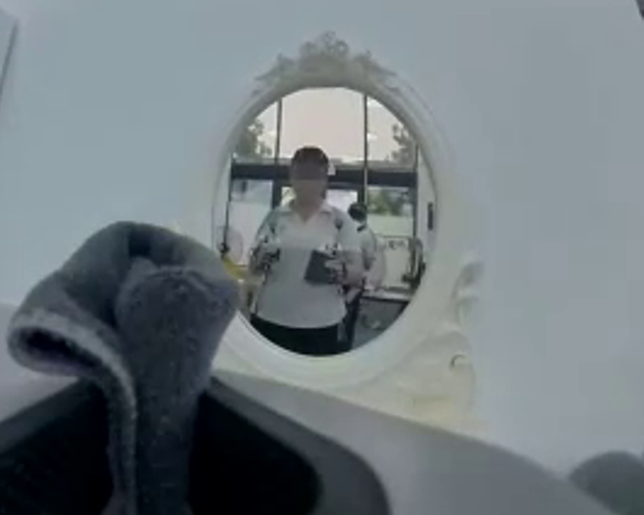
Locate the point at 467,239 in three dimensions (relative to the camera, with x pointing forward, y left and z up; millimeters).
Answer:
(739, -274, 28)

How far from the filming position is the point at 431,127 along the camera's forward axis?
73.9 cm

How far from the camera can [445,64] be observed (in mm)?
745

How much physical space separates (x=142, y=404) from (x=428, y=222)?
735 mm

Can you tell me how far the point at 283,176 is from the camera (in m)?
0.79

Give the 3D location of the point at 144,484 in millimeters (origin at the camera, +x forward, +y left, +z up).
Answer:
(90, 43, -67)

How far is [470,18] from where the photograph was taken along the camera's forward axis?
0.75m

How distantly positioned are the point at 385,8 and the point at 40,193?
101.0cm

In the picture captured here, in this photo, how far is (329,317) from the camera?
0.79 metres

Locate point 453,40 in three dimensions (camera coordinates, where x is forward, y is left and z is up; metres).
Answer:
(0.745, -0.309, 0.431)

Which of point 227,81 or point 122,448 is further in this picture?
point 227,81

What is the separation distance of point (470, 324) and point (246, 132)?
1.935ft

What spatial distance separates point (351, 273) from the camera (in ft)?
2.59

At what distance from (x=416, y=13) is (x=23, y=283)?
3.984 feet

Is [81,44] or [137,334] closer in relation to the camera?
[137,334]

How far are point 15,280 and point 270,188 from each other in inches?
30.54

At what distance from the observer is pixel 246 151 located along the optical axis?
787 mm

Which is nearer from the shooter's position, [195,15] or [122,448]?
[122,448]

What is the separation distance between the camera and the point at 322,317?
30.98 inches

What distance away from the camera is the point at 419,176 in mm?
771

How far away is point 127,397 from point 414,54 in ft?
2.75
